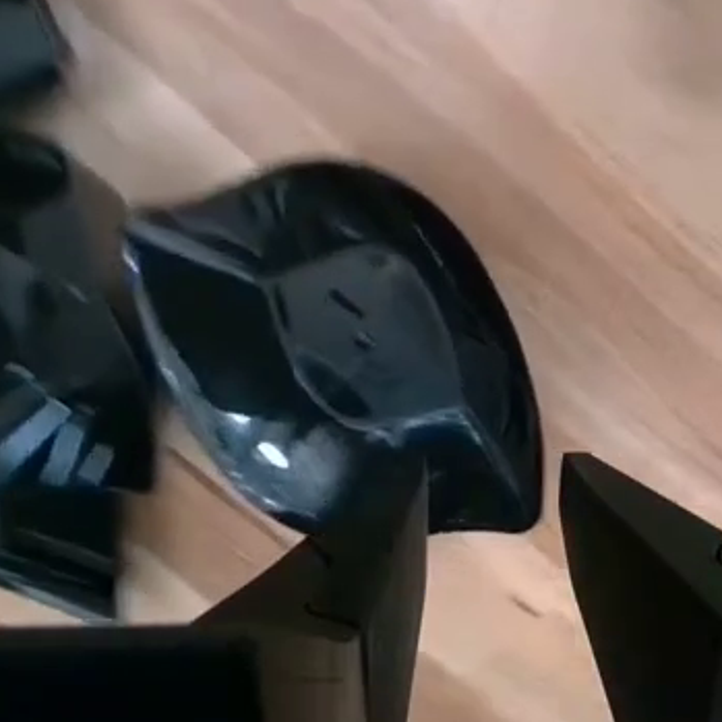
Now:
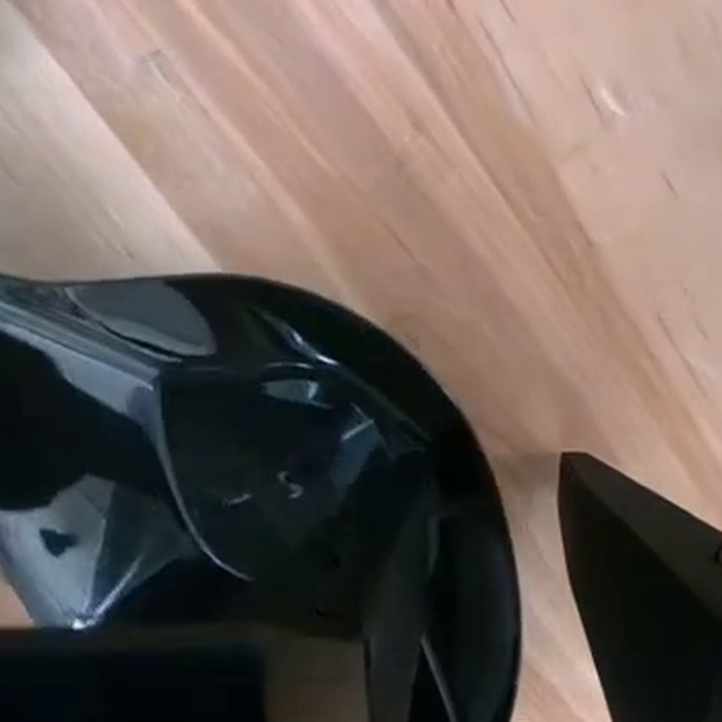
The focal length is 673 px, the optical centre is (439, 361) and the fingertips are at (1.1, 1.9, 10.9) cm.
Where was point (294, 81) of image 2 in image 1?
[302, 43]
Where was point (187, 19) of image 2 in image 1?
[226, 26]
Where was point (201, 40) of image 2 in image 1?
[237, 34]
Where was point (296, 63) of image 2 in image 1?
[299, 30]
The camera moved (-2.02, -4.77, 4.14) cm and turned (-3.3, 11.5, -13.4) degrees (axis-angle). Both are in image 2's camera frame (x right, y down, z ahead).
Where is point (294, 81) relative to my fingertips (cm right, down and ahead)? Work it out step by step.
Match in image 1: (302, 43)
Lens distortion: small
Without the rotation = (302, 43) rotated by (3.3, -11.5, 13.4) degrees = (239, -66)
Disparity in y = -66 - 81 = -147 px
Pixels from centre = -66 - 361 = -427 px
Depth = (focal length * move down - pixels from centre * move ahead) / disparity = (673 * (-4.77) - (-427) * 4.14) / (-147) = (-3210.21 - (-1767.78)) / (-147) = -1442.43 / (-147) = 9.8 cm
Right of the camera = (x - centre x) * depth / focal length = (294 - 439) * 9.8 / 673 = -2.1 cm
Down from the camera = (y - centre y) * depth / focal length = (81 - 361) * 9.8 / 673 = -4.1 cm
From the fingertips = (right, down, depth) - fingertips = (-2.1, -4.1, 9.8) - (1.1, 1.9, 10.9) = (-3.2, -6.0, -1.1) cm
Between the fingers? no
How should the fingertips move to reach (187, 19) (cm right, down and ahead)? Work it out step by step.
Match in image 1: (226, 26)
Lens distortion: small
Without the rotation = (226, 26) rotated by (3.3, -11.5, 13.4) degrees = (158, -115)
Disparity in y = -115 - 19 = -134 px
Pixels from centre = -115 - 361 = -476 px
Depth = (focal length * move down - pixels from centre * move ahead) / disparity = (673 * (-4.77) - (-476) * 4.14) / (-134) = (-3210.21 - (-1970.64)) / (-134) = -1239.57 / (-134) = 9.3 cm
Right of the camera = (x - centre x) * depth / focal length = (187 - 439) * 9.3 / 673 = -3.5 cm
Down from the camera = (y - centre y) * depth / focal length = (19 - 361) * 9.3 / 673 = -4.7 cm
From the fingertips = (right, down, depth) - fingertips = (-3.5, -4.7, 9.3) - (1.1, 1.9, 10.9) = (-4.6, -6.6, -1.6) cm
Between the fingers? no
